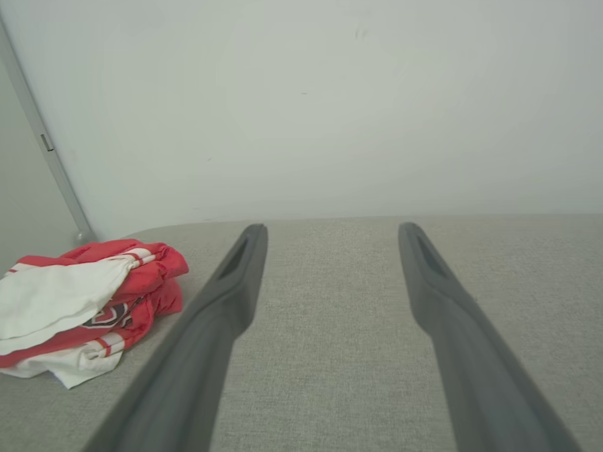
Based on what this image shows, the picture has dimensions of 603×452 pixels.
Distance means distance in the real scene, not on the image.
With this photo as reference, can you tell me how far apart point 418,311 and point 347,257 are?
298mm

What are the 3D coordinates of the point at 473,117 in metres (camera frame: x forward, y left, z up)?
(0.550, -0.309, 0.197)

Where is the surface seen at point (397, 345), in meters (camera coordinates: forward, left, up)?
(0.257, -0.076, -0.095)

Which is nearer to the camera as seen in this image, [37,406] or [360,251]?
[37,406]

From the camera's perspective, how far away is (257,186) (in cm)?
70.4

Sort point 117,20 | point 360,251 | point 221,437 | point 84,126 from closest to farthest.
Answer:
point 221,437, point 360,251, point 117,20, point 84,126

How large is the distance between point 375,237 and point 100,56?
2.023 feet

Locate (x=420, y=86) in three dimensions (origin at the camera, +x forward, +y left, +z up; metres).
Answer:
(0.546, -0.209, 0.248)

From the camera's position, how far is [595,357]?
215mm

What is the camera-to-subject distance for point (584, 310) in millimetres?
252

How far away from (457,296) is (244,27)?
0.623 metres

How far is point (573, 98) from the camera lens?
49.9 centimetres

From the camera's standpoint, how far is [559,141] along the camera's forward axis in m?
0.537

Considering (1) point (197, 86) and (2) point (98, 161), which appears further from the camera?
(2) point (98, 161)

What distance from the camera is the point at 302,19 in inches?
21.13

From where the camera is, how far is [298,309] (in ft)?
1.021

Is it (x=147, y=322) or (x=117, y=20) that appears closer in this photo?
(x=147, y=322)

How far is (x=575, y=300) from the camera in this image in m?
0.264

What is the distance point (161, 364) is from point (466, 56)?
2.039 ft

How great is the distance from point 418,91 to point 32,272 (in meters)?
0.579

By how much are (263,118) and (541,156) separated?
534 millimetres

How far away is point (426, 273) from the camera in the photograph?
0.260 feet

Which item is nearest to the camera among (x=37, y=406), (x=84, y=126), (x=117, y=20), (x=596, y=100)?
(x=37, y=406)
